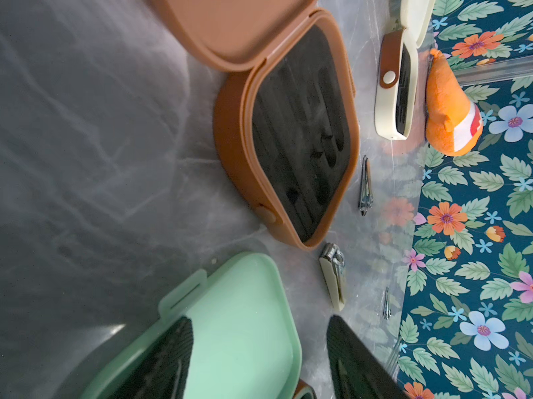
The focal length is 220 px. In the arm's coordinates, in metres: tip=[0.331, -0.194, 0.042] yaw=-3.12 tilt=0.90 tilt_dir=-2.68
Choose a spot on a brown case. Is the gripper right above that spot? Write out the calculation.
Brown case: pixel (231, 138)
Spot straight below the gripper: (222, 302)
Gap right in the image: about -0.003 m
Gap up in the image: about 0.074 m
Image right, in the arm's axes = (cos(yaw), sin(yaw)) = (cos(-3.12), sin(-3.12)) = (-1.000, -0.022)
Image up, in the arm's axes = (-sin(yaw), cos(yaw)) = (0.022, -1.000)
Move = gap right * image right + gap up * image up = -0.003 * (-1.000, -0.022) + 0.074 * (0.022, -1.000) = (0.005, -0.074) m
Target = tip + move = (0.331, -0.194) + (0.005, -0.074) = (0.336, -0.268) m
Distance to move = sqrt(0.005^2 + (-0.074)^2) = 0.074 m
Lined up (within 0.02 m)? 0.074 >= 0.02, so no
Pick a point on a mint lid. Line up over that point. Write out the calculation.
Mint lid: pixel (242, 310)
Spot straight below the gripper: (222, 302)
Gap right in the image: about 0.014 m
Gap up in the image: about -0.010 m
Image right, in the arm's axes = (cos(yaw), sin(yaw)) = (cos(-3.12), sin(-3.12)) = (-1.000, -0.022)
Image up, in the arm's axes = (-sin(yaw), cos(yaw)) = (0.022, -1.000)
Move = gap right * image right + gap up * image up = 0.014 * (-1.000, -0.022) + (-0.010) * (0.022, -1.000) = (-0.014, 0.010) m
Target = tip + move = (0.331, -0.194) + (-0.014, 0.010) = (0.317, -0.184) m
Distance to move = sqrt((-0.014)^2 + 0.010^2) = 0.017 m
Lined up before moving (within 0.02 m)? 0.017 < 0.02, so yes
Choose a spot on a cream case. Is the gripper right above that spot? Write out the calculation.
Cream case: pixel (394, 87)
Spot straight below the gripper: (222, 302)
Gap right in the image: about 0.216 m
Gap up in the image: about 0.145 m
Image right, in the arm's axes = (cos(yaw), sin(yaw)) = (cos(-3.12), sin(-3.12)) = (-1.000, -0.022)
Image up, in the arm's axes = (-sin(yaw), cos(yaw)) = (0.022, -1.000)
Move = gap right * image right + gap up * image up = 0.216 * (-1.000, -0.022) + 0.145 * (0.022, -1.000) = (-0.213, -0.150) m
Target = tip + move = (0.331, -0.194) + (-0.213, -0.150) = (0.118, -0.344) m
Distance to move = sqrt((-0.213)^2 + (-0.150)^2) = 0.261 m
Lined up (within 0.02 m)? 0.261 >= 0.02, so no
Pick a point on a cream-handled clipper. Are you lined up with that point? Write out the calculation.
Cream-handled clipper: pixel (333, 279)
Spot straight below the gripper: (222, 302)
Gap right in the image: about 0.121 m
Gap up in the image: about -0.032 m (as if seen from straight overhead; perspective puts the point's pixel above the landing spot)
Image right, in the arm's axes = (cos(yaw), sin(yaw)) = (cos(-3.12), sin(-3.12)) = (-1.000, -0.022)
Image up, in the arm's axes = (-sin(yaw), cos(yaw)) = (0.022, -1.000)
Move = gap right * image right + gap up * image up = 0.121 * (-1.000, -0.022) + (-0.032) * (0.022, -1.000) = (-0.122, 0.029) m
Target = tip + move = (0.331, -0.194) + (-0.122, 0.029) = (0.209, -0.165) m
Distance to move = sqrt((-0.122)^2 + 0.029^2) = 0.125 m
Lined up (within 0.02 m)? 0.125 >= 0.02, so no
